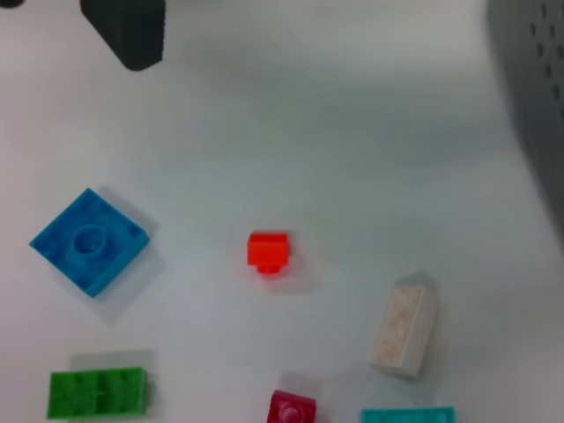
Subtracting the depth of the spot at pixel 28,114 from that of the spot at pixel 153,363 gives -4.8 centimetres.
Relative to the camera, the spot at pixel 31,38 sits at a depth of 26.5 centimetres.
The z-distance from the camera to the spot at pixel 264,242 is 20.4 centimetres.
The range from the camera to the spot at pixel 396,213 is 22.3 centimetres.
